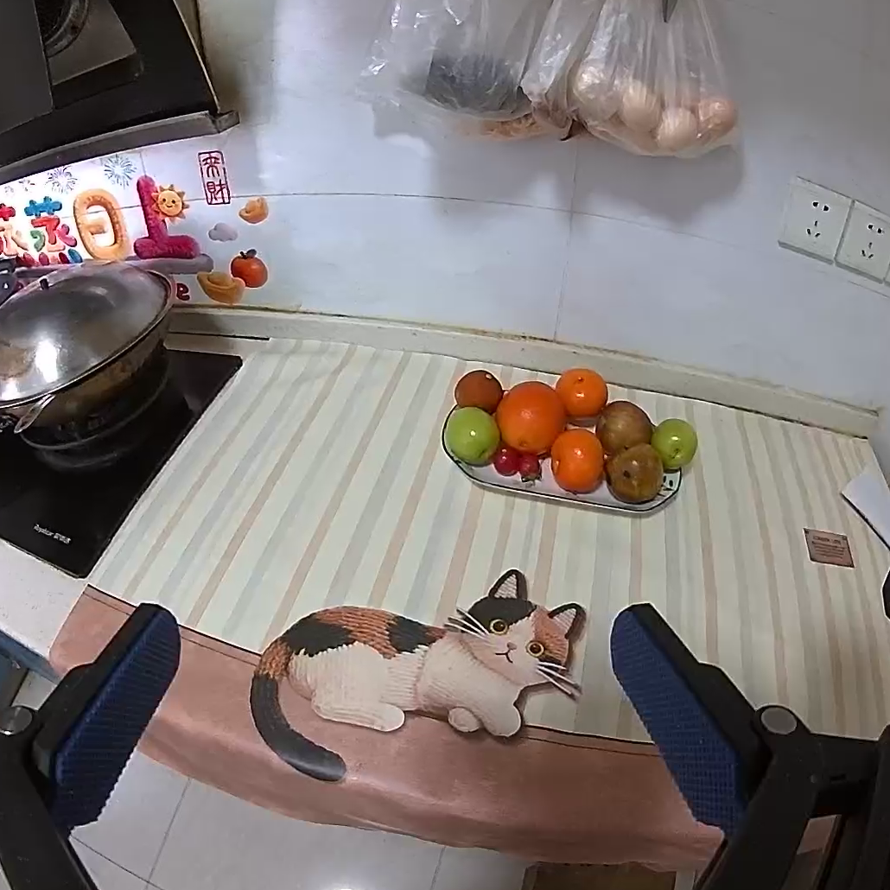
> The green apple at (473, 433) — depth?
A: 121.2 cm B: 55.4 cm
B
> Can I get the width of the green apple at (473, 433)?
A: 35.8 cm B: 5.8 cm C: 10.7 cm D: 19.5 cm
B
> how far the oval floral plate at (486, 476) from the green apple at (473, 433)
A: 9.2 cm B: 5.3 cm
B
